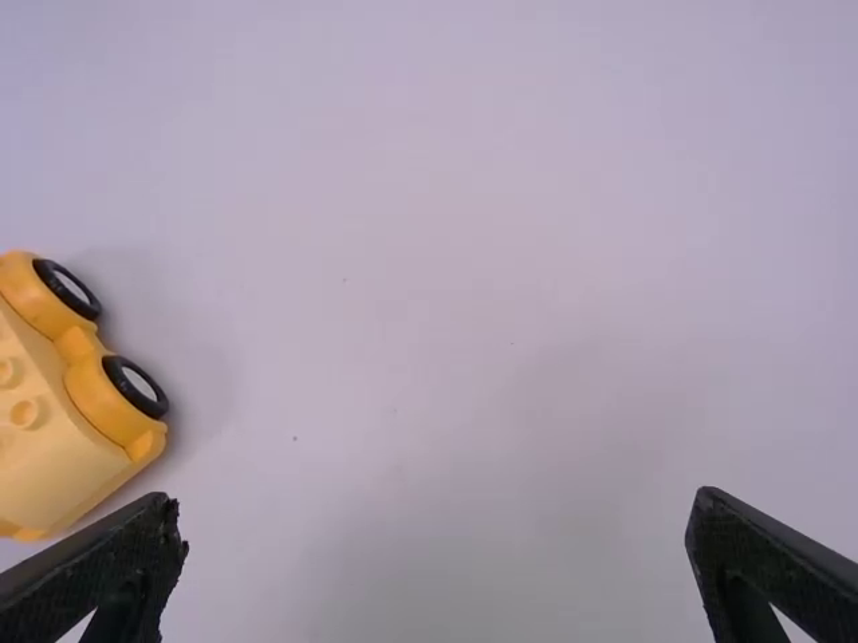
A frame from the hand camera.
The side of the gripper that the black wheel at 60,281 is on is the left.
From the hand camera's perspective, the black wheel at 60,281 is offset from the gripper centerline by 8 mm up.
